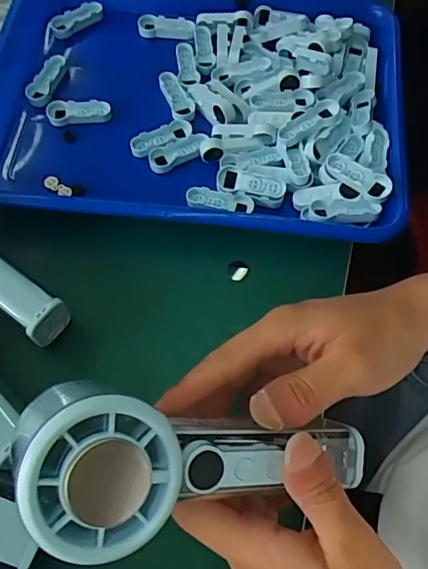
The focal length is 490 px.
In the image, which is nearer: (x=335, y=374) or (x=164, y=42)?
(x=335, y=374)

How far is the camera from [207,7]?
1.418 feet

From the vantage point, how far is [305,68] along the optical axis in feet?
1.364

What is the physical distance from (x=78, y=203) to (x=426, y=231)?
1.925ft

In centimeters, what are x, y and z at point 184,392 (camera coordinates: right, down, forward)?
(-1.4, 5.0, 22.8)

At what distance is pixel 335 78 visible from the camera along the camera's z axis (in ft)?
1.337

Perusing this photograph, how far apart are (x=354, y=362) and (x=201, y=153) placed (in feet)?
0.726

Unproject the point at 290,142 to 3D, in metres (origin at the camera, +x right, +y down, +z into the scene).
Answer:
(0.057, -0.107, 0.374)

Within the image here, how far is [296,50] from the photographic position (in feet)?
1.352

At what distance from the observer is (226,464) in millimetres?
201

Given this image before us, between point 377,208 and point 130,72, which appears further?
point 130,72

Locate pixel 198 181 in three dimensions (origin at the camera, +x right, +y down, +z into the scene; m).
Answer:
(-0.011, -0.078, 0.374)

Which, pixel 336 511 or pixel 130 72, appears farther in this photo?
pixel 130 72

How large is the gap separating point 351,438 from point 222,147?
23.5 centimetres

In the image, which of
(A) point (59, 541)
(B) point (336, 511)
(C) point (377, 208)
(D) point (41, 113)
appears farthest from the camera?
(D) point (41, 113)

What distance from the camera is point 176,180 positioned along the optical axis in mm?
379

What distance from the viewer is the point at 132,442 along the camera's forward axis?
17.7cm

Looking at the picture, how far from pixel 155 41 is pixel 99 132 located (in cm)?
10.7

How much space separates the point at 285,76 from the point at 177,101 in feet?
0.290

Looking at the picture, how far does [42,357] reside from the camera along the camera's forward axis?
1.075 feet

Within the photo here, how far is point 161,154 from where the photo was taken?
1.268 feet

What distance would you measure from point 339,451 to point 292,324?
0.217ft

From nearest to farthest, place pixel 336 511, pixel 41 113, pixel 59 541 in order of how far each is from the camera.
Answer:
pixel 59 541
pixel 336 511
pixel 41 113
